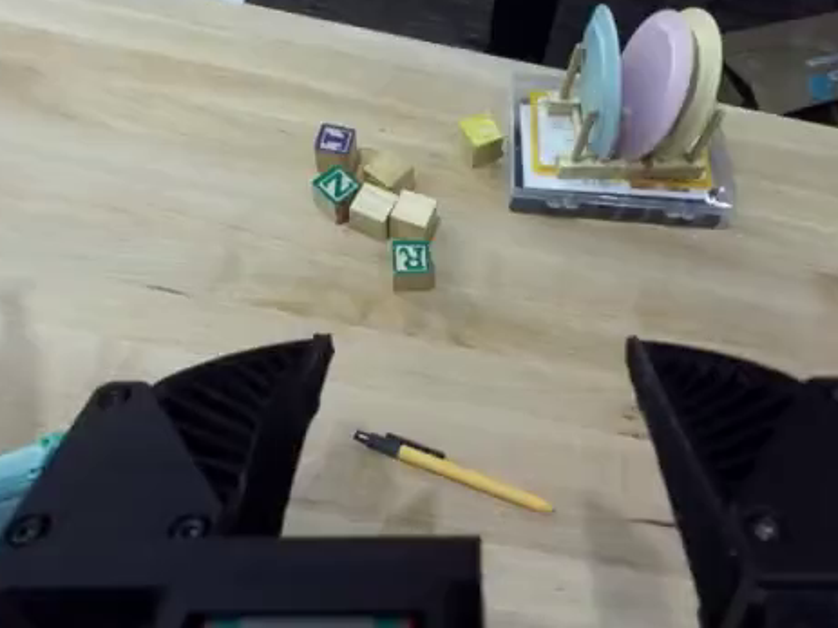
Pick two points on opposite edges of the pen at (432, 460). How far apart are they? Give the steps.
True span ≈ 14.5 cm
Endpoints: (356, 432), (551, 505)
Apparent span = √((551 − 356)² + (505 − 432)²) = 208 px
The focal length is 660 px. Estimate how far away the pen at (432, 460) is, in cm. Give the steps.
Distance = focal length × true span / apparent span = 660 × 14.5 / 208 = 46.0 cm
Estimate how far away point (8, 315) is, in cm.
48.0
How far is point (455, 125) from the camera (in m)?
0.616
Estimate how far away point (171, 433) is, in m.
0.128
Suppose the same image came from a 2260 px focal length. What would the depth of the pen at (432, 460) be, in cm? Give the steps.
Distance = focal length × true span / apparent span = 2260 × 14.5 / 208 = 157.5 cm
